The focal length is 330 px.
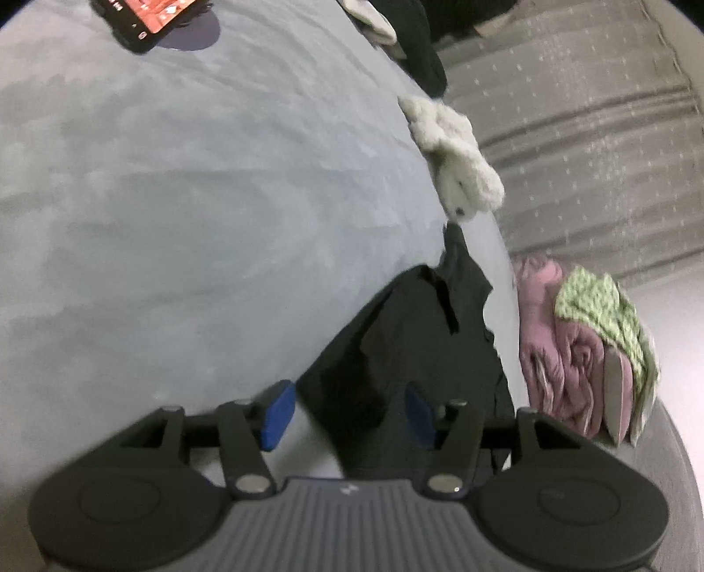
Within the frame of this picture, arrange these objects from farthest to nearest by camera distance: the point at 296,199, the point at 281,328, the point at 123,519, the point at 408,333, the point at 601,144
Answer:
1. the point at 601,144
2. the point at 408,333
3. the point at 296,199
4. the point at 281,328
5. the point at 123,519

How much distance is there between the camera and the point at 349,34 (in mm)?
403

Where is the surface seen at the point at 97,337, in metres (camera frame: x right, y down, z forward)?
(-0.082, 0.009, 0.084)

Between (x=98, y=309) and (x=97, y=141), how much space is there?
6.9 centimetres

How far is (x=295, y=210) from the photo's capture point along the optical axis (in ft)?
0.610

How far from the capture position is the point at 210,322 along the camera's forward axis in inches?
4.89

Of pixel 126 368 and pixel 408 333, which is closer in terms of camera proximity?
pixel 126 368

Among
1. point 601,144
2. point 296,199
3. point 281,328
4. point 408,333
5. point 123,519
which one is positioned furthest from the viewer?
point 601,144

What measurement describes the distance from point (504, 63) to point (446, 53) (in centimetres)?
42.4

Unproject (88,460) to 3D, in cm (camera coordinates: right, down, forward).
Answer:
(-6.2, 3.6, 5.4)

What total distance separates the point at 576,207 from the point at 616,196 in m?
0.353

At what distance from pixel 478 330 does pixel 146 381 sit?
0.488 m

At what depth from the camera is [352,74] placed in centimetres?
34.3

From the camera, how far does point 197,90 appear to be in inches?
5.35

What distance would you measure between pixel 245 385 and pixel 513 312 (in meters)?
1.045

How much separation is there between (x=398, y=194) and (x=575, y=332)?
0.862 meters

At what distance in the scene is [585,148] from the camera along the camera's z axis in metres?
1.624

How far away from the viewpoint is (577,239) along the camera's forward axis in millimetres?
1925

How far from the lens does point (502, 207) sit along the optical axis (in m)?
2.114

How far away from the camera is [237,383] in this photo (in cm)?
12.8

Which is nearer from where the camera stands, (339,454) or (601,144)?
(339,454)

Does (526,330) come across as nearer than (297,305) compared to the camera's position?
No

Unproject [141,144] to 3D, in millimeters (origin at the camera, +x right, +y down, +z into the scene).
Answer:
(-88, -71, 107)
